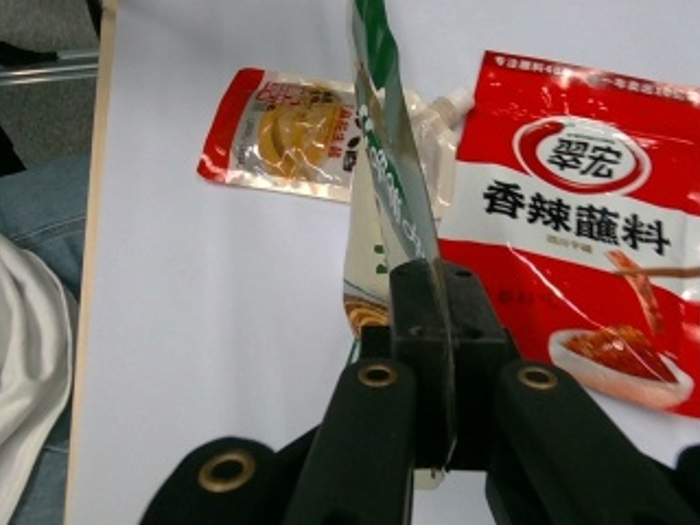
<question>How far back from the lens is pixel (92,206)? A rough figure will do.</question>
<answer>32 cm.</answer>
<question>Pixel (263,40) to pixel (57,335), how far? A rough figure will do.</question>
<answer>27 cm.</answer>
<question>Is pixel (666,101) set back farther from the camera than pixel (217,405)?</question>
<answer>Yes.</answer>
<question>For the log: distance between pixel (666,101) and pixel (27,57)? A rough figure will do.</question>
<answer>133 cm.</answer>
